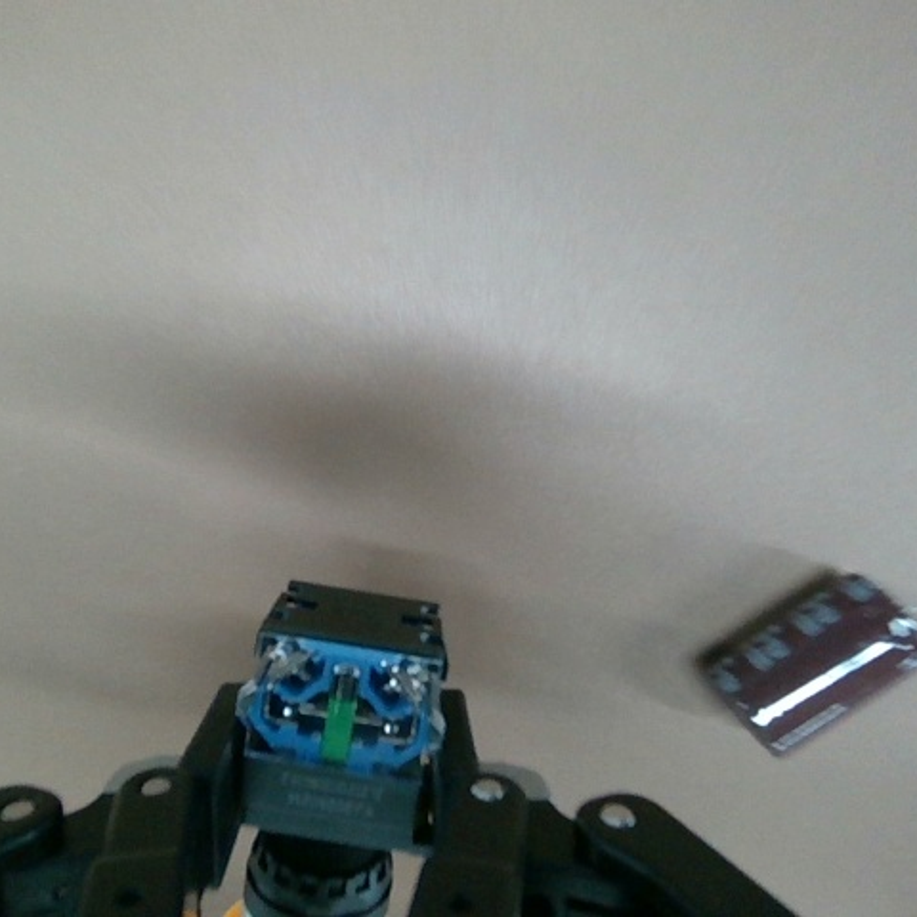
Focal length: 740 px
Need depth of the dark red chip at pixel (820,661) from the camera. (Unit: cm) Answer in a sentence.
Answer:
Seen from the camera, the dark red chip at pixel (820,661) lies at a depth of 20.2 centimeters.
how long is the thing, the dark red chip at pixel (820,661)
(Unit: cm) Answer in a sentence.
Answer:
Taking its longest dimension, the dark red chip at pixel (820,661) measures about 5.3 centimeters.
